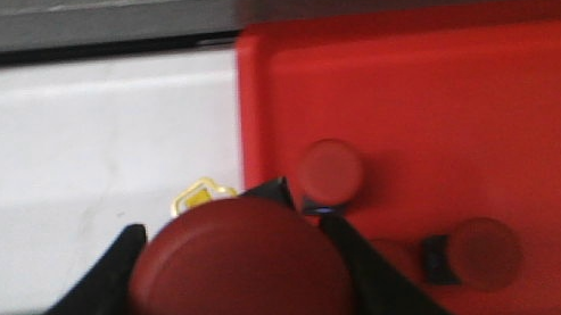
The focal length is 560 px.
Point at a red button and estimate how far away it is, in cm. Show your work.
Location: (240, 300)
Edges: (130, 297), (352, 297)
Apparent size = 352 - 130 = 222 px
Physical size: about 3.4 cm
Distance from the camera = focal length * physical size / apparent size = 560 * 3.4 / 222 = 8.6 cm
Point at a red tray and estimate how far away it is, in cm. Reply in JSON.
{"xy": [465, 104], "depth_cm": 38.8}
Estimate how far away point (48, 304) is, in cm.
36.8
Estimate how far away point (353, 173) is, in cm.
30.5
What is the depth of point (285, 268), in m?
0.082
